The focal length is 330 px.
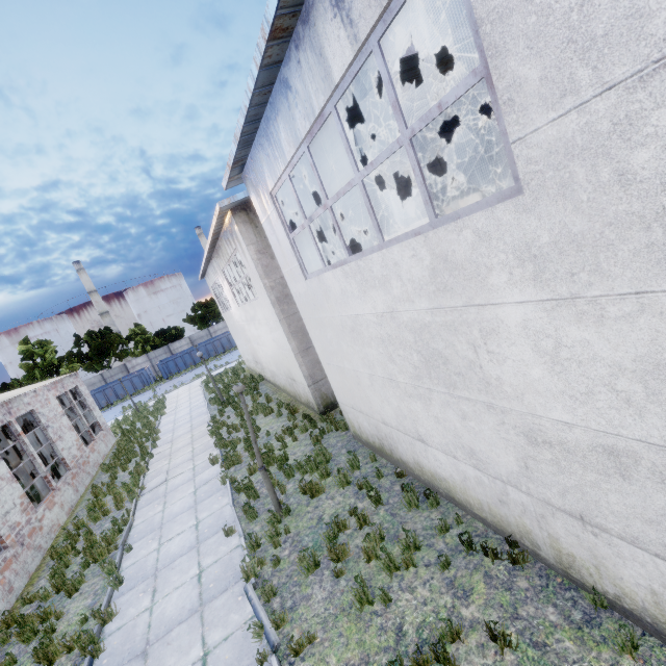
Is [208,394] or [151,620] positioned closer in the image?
[151,620]

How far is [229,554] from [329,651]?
11.6 ft

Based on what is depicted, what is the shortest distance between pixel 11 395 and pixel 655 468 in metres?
19.7

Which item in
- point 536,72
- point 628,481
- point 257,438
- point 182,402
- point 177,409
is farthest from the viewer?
point 182,402

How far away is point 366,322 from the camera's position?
20.2 ft

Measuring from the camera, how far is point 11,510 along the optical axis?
408 inches

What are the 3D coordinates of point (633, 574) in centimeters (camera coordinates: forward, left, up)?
(349, -315, -254)

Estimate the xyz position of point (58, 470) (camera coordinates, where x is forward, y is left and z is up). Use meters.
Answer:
(14.69, 12.09, -6.08)

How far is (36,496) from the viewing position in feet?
42.5

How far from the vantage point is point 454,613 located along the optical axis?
15.0 ft

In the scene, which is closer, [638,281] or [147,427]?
[638,281]

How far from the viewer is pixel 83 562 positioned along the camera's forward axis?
9039 mm

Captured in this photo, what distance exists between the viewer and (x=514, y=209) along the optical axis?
2918 mm

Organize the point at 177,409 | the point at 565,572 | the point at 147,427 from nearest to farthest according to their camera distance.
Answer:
the point at 565,572 < the point at 147,427 < the point at 177,409

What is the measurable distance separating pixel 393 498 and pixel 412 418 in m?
2.09

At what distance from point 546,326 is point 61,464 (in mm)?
18983

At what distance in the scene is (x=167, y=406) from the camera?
25688 mm

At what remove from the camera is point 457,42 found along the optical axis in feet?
24.6

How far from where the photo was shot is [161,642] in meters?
5.95

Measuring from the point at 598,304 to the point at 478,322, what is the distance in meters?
1.26

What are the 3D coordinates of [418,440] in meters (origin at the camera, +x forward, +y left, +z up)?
(6.41, -1.65, -2.07)

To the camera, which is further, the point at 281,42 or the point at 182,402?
the point at 182,402

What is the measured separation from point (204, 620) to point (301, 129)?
8.67 metres
